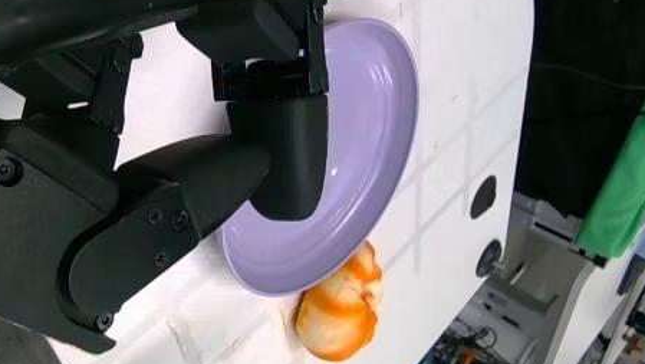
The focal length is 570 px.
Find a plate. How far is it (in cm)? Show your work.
Position in the image: (277, 259)
Edges: (264, 293), (400, 35)
Span in the image = √((400 − 264)² + (293 − 35)²) = 292 px
Physical span ≈ 20.7 cm
Distance from the camera = focal length × physical span / span in the image = 570 × 20.7 / 292 = 40.4 cm
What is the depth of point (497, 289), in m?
1.476
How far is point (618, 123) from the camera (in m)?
0.895
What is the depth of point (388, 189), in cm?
47.3
